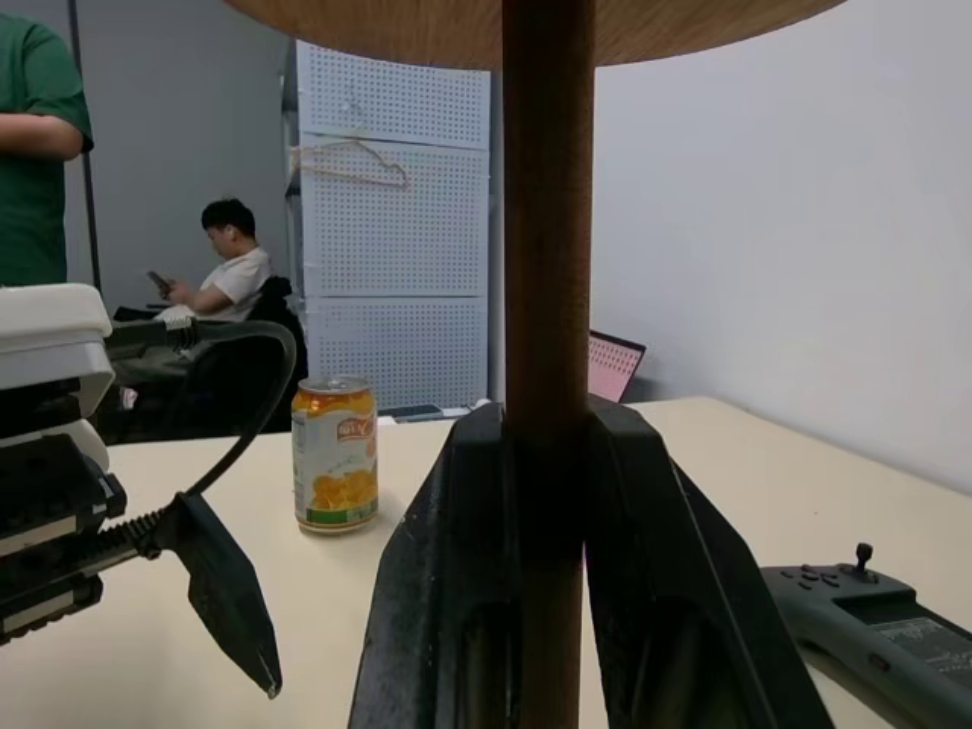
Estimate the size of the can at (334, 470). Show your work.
Actual size ~ 11.6 cm
Edge pixels: (333, 377), (336, 532)
Size in pixels = sqrt((336 - 333)**2 + (532 - 377)**2) = 155 px
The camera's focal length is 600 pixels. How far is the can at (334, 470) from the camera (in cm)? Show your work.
Depth = focal length * actual size / size in pixels = 600 * 11.6 / 155 = 44.9 cm
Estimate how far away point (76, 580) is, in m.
0.19
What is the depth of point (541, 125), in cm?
7.7
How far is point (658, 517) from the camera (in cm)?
6.6
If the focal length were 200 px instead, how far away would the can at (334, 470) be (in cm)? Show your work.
Depth = focal length * actual size / size in pixels = 200 * 11.6 / 155 = 15.0 cm
